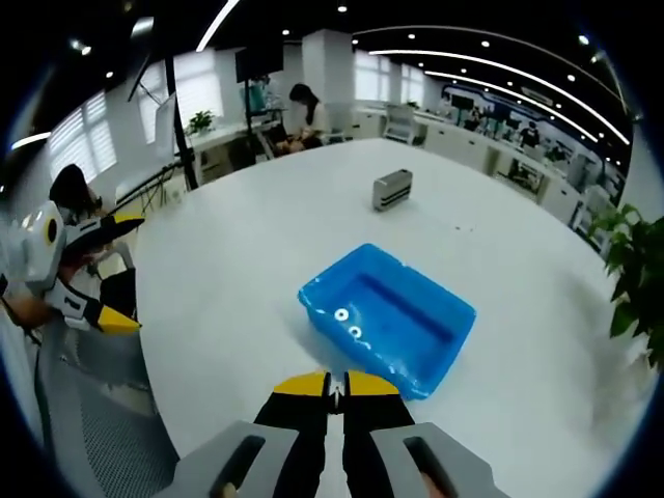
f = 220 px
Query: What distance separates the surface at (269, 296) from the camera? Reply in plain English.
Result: Looks like 29.3 cm.
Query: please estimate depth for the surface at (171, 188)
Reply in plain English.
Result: Roughly 47.1 cm.
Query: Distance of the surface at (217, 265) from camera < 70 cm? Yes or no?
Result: Yes.
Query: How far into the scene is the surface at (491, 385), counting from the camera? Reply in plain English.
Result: Roughly 18.7 cm from the viewpoint.
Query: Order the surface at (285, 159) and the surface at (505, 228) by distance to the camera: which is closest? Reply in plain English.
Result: The surface at (505, 228) is closer.
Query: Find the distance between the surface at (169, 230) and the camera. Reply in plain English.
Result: Close to 42.6 cm.
